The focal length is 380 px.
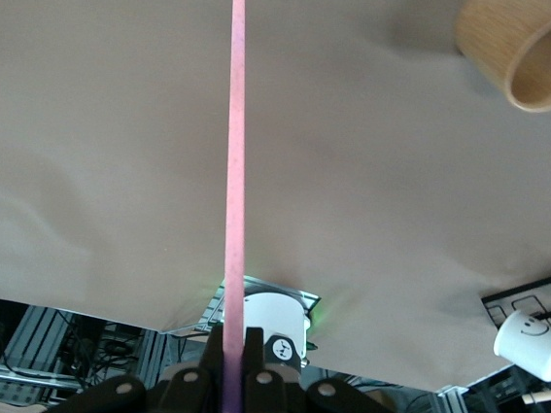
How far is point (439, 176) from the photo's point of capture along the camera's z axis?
0.549 m

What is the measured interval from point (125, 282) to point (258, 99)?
0.456 m

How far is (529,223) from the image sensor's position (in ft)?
2.016

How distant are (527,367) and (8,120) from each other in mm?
889

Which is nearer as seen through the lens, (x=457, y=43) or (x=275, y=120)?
(x=457, y=43)

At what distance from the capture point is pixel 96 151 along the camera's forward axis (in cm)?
51.4

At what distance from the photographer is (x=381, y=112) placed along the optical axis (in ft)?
1.575

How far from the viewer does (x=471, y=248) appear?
65.4cm

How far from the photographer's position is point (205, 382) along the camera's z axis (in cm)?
11.3

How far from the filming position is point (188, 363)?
0.125m

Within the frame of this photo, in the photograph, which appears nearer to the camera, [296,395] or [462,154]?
[296,395]

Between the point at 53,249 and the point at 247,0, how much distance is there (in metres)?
0.529

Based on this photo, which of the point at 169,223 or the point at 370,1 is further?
the point at 169,223

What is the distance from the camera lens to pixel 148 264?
0.678 m

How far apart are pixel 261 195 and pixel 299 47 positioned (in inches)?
8.84

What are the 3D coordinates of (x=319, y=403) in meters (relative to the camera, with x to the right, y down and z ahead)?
(0.012, 0.055, 0.104)

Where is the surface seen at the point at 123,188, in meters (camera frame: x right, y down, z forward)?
(-0.228, -0.028, 0.558)

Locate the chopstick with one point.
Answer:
(235, 171)
